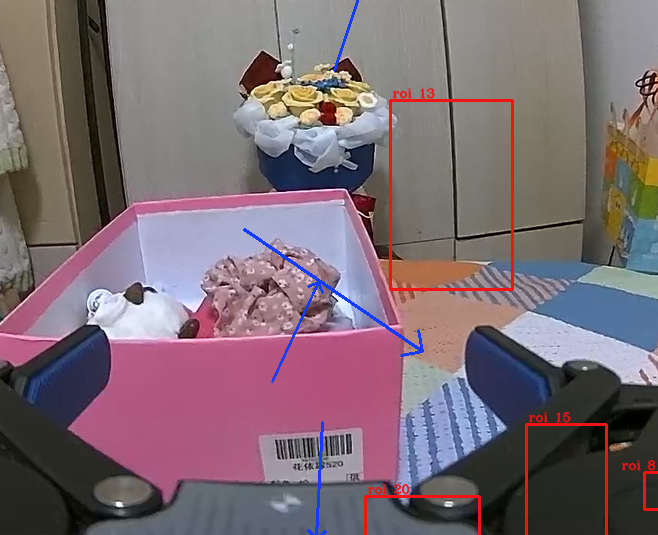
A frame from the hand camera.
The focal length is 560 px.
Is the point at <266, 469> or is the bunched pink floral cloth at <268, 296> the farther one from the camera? The bunched pink floral cloth at <268, 296>
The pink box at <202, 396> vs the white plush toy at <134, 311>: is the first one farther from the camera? No
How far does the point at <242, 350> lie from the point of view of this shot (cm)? 23.8 cm
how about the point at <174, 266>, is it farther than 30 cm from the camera Yes
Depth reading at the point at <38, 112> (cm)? 111.7 cm
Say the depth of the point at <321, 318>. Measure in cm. 36.7 cm
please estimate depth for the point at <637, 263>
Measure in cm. 83.6 cm
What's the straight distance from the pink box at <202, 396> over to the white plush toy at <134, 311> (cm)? 11.7 cm
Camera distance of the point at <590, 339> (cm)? 42.4 cm
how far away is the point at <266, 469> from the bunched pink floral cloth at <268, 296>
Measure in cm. 13.7 cm
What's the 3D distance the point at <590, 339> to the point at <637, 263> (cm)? 51.7 cm
